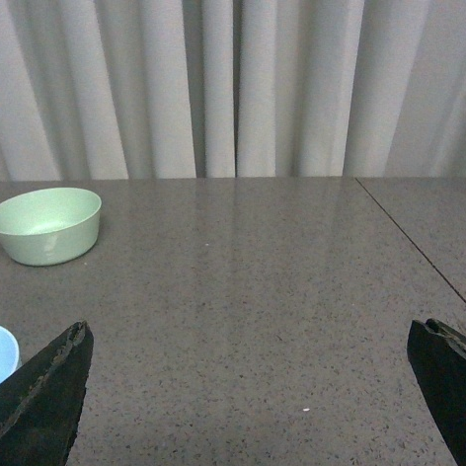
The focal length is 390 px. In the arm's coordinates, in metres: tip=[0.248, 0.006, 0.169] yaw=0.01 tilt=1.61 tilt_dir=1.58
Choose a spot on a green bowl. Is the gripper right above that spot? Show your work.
Green bowl: pixel (63, 234)
Where the gripper would land: below the picture
Offset right in the picture ≈ -0.153 m
Offset up in the picture ≈ 0.263 m
Picture right, in the arm's axes = (cos(yaw), sin(yaw)) = (cos(0.01), sin(0.01)) = (1.000, 0.010)
Picture up, in the arm's axes = (-sin(yaw), cos(yaw)) = (-0.010, 1.000)
Move = offset right × picture right + offset up × picture up = -0.153 × (1.000, 0.010) + 0.263 × (-0.010, 1.000) = (-0.156, 0.261) m
Target = tip + move = (0.248, 0.006) + (-0.156, 0.261) = (0.092, 0.267) m
Length of the move = √((-0.156)² + 0.261²) = 0.304 m
Lined up (within 0.02 m)? 0.304 ≥ 0.02, so no
